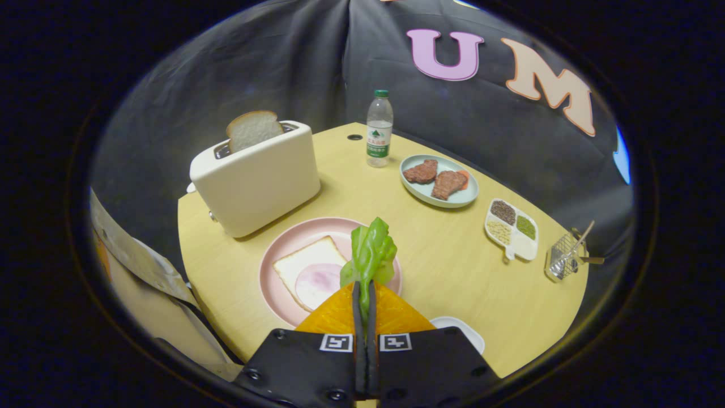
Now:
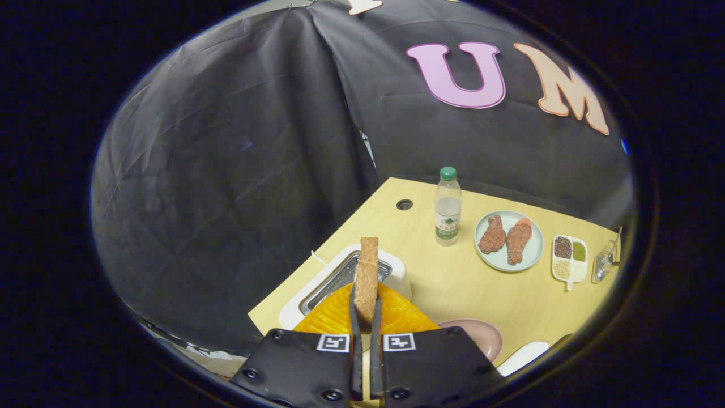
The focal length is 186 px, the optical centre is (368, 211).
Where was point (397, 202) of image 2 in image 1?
[350, 135]
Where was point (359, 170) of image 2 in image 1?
[333, 108]
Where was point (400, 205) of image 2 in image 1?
[350, 137]
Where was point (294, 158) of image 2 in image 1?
[280, 87]
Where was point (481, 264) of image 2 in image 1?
[401, 188]
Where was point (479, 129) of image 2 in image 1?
[444, 93]
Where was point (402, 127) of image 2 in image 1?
[380, 82]
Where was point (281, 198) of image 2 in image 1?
hidden
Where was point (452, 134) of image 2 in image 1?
[419, 93]
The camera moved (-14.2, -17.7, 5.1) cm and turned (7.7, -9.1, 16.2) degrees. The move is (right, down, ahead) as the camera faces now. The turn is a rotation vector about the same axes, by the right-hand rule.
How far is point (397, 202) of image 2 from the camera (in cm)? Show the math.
Match in image 1: (350, 135)
Lens distortion: too large to triangulate
Depth by eye ≈ 64.9 cm
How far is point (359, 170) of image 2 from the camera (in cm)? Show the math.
Match in image 1: (333, 108)
Lens distortion: too large to triangulate
Depth by eye ≈ 85.6 cm
